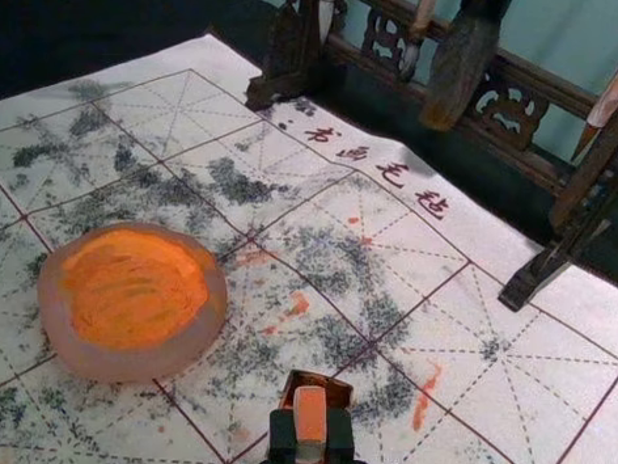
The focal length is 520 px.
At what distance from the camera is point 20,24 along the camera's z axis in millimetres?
484

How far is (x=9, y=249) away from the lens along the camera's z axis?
0.290 metres

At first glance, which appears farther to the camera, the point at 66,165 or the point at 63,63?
the point at 63,63

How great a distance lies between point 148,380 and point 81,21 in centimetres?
41.0

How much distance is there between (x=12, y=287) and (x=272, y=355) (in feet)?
0.485

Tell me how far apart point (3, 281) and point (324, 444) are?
0.218 m

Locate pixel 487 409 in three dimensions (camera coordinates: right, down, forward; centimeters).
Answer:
(8.8, 8.8, 25.3)

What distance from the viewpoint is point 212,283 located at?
271 millimetres

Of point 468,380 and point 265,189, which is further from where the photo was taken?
point 265,189

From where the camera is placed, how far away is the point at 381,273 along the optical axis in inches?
12.13

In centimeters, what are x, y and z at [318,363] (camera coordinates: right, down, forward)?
(0.5, 6.7, 25.8)

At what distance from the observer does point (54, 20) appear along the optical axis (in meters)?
0.499

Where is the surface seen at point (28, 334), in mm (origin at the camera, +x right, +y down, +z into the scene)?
(-143, 52, 253)

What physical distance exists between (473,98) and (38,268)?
27.8 centimetres

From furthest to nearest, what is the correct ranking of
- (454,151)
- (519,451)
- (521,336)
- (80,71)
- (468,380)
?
(80,71) → (454,151) → (521,336) → (468,380) → (519,451)

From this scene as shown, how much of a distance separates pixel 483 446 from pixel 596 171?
15.4cm

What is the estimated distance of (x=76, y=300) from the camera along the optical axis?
0.831 feet

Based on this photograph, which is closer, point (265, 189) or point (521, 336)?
point (521, 336)

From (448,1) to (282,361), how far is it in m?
0.348

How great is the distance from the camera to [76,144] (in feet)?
1.209

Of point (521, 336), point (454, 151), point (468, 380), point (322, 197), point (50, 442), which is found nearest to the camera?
point (50, 442)

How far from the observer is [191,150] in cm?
37.9

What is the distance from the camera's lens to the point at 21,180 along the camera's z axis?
1.088 ft
